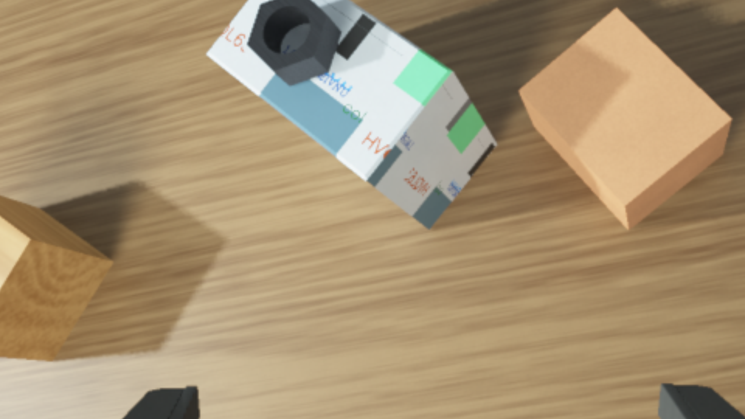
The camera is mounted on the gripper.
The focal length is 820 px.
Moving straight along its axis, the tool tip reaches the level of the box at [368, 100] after 10.1 cm.
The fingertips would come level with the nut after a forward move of 11.4 cm.
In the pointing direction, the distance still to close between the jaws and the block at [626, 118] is 10.9 cm.
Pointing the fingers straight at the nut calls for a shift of 3.2 cm left and 4.6 cm up.
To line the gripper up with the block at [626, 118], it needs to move 5.6 cm right.
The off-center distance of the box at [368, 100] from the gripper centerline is 1.1 cm left.
